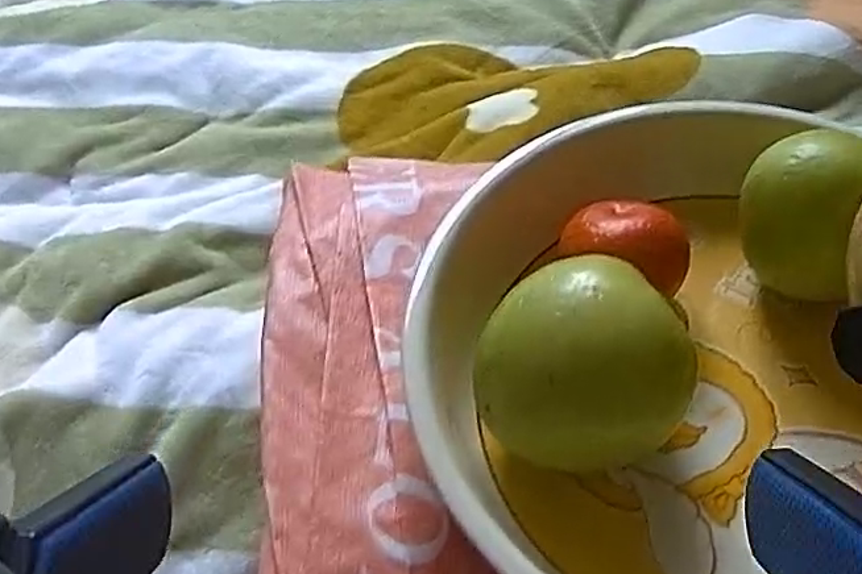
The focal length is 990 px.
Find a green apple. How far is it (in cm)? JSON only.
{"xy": [584, 362], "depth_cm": 23.2}
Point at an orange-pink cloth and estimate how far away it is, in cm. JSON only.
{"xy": [334, 448], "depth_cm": 25.7}
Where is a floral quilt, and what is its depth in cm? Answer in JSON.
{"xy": [83, 13], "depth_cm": 77.1}
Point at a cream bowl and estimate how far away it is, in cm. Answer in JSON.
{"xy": [439, 250], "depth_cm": 27.6}
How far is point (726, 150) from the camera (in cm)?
32.6
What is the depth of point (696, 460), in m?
0.263
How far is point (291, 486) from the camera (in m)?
0.250
